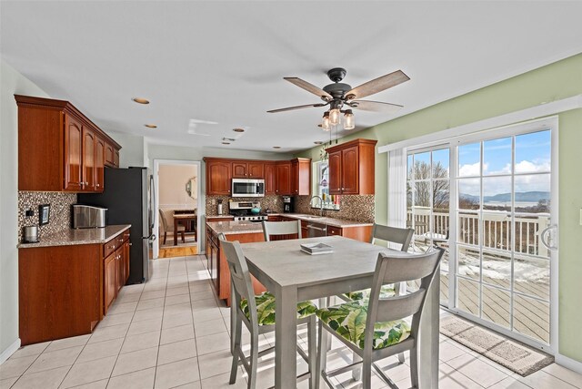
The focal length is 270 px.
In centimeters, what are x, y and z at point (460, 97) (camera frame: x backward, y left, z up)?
(-288, -180, 102)

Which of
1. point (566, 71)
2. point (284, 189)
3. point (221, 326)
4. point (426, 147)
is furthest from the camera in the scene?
point (284, 189)

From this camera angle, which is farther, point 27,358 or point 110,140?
point 110,140

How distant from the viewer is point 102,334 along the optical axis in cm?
260

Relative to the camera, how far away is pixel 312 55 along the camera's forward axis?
2041 mm

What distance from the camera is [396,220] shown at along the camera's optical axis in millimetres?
3830

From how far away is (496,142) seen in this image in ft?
8.71

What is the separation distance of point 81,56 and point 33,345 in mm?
2506

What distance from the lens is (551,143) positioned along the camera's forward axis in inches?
86.8

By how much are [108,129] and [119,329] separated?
10.7 feet

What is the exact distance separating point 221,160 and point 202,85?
134 inches

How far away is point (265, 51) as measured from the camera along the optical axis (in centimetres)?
201

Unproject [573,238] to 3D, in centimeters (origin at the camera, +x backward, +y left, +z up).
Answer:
(-207, -215, -33)

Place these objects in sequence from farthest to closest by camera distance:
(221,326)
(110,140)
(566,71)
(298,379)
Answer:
(110,140) > (221,326) > (566,71) > (298,379)

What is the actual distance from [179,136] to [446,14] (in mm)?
4458

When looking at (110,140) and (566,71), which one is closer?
(566,71)

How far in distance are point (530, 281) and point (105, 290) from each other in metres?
4.06

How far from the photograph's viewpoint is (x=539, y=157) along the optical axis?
2340 millimetres

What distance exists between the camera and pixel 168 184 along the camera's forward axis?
8477 mm

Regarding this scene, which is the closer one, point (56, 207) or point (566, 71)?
point (566, 71)

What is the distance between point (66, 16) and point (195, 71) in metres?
0.90

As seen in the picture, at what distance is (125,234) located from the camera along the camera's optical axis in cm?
371

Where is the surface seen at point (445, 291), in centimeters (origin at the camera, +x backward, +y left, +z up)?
(-337, -191, -121)
